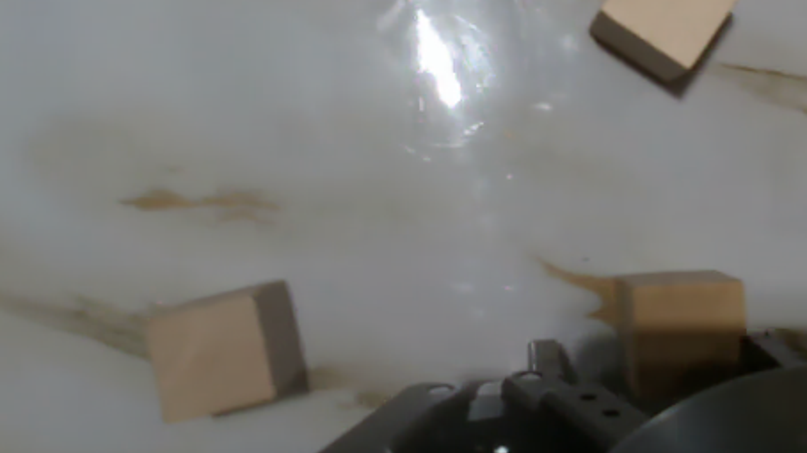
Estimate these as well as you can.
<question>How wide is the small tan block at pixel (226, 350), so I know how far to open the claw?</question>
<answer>1.5 inches.</answer>
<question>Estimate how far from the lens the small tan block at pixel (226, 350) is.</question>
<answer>8.3 inches.</answer>
